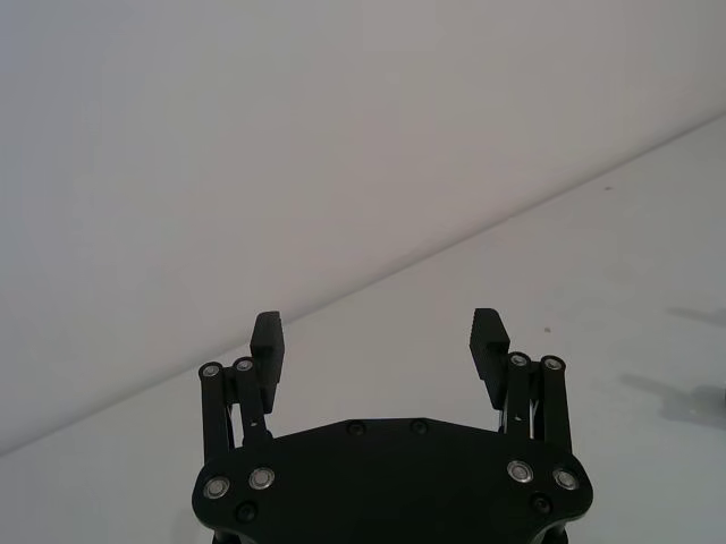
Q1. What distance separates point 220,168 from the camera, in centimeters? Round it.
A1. 38

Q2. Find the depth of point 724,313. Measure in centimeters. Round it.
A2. 36

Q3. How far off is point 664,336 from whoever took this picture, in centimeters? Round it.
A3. 35

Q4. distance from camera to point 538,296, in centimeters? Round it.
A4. 44

